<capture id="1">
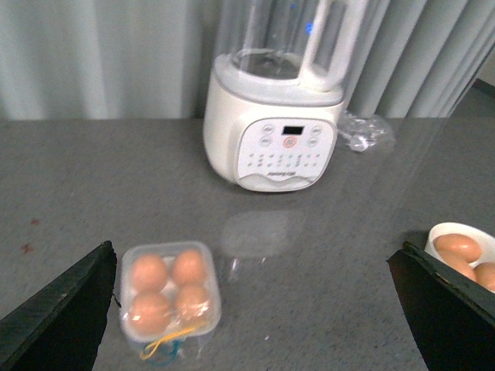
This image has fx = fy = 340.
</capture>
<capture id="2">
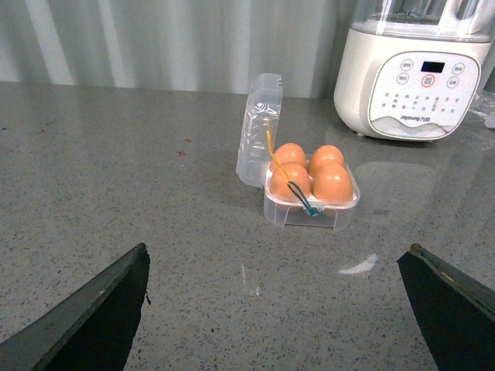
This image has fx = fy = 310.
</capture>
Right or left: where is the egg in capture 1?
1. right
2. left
2.
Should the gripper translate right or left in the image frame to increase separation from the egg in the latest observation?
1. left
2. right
1.
